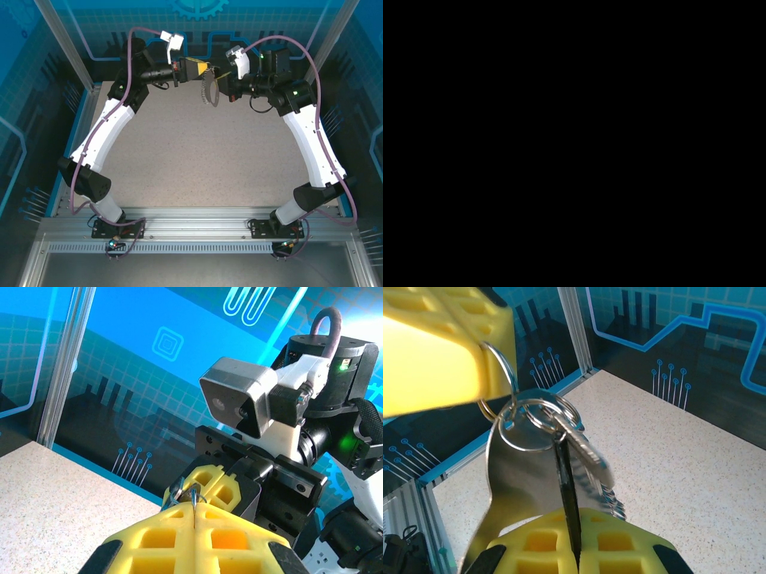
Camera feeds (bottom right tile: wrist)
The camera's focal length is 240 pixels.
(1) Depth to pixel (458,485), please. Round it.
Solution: 69cm
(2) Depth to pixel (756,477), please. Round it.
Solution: 50cm
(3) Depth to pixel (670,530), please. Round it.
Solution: 47cm
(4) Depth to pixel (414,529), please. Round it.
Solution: 62cm
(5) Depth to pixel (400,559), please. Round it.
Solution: 47cm
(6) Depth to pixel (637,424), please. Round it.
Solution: 67cm
